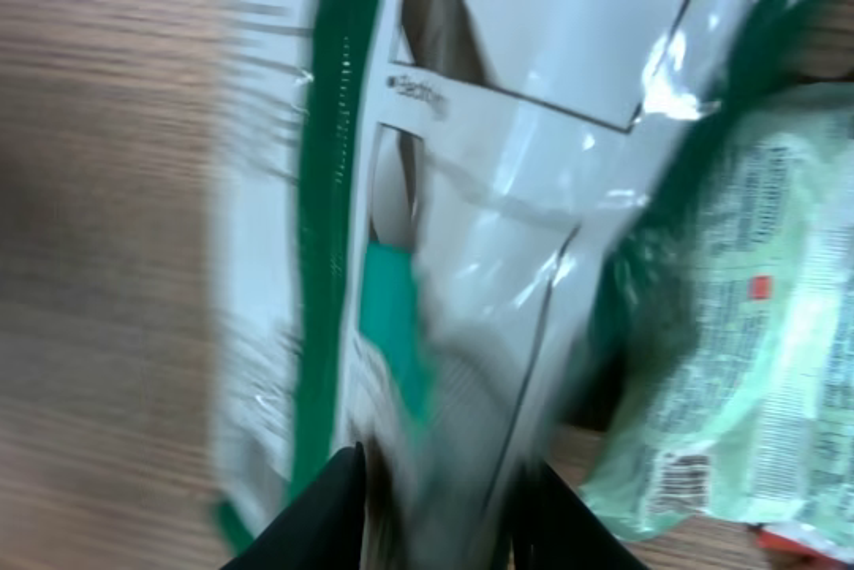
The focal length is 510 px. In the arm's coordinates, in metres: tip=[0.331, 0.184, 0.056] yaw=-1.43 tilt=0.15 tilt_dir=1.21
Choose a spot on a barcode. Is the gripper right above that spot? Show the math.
Barcode: pixel (680, 497)
Going straight down, the gripper lands at: (467, 321)
Gap right in the picture ≈ 0.058 m
Gap up in the picture ≈ -0.029 m
Picture right, in the arm's axes = (cos(yaw), sin(yaw)) = (cos(-1.43), sin(-1.43)) = (0.140, -0.990)
Picture up, in the arm's axes = (-sin(yaw), cos(yaw)) = (0.990, 0.140)
Move = gap right · picture right + gap up · picture up = 0.058 · (0.140, -0.990) + (-0.029) · (0.990, 0.140) = (-0.021, -0.061) m
Goal = tip + move = (0.331, 0.184) + (-0.021, -0.061) = (0.310, 0.123) m
Length of the move = √((-0.021)² + (-0.061)²) = 0.065 m
Lined up (within 0.02 m)? 0.065 ≥ 0.02, so no
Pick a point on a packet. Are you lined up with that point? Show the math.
Packet: pixel (778, 417)
Going straight down, the gripper lands at: (467, 321)
Gap right in the picture ≈ 0.078 m
Gap up in the picture ≈ -0.006 m
Picture right, in the arm's axes = (cos(yaw), sin(yaw)) = (cos(-1.43), sin(-1.43)) = (0.140, -0.990)
Picture up, in the arm's axes = (-sin(yaw), cos(yaw)) = (0.990, 0.140)
Move = gap right · picture right + gap up · picture up = 0.078 · (0.140, -0.990) + (-0.006) · (0.990, 0.140) = (0.005, -0.078) m
Goal = tip + move = (0.331, 0.184) + (0.005, -0.078) = (0.336, 0.106) m
Length of the move = √(0.005² + (-0.078)²) = 0.078 m
Lined up (within 0.02 m)? 0.078 ≥ 0.02, so no
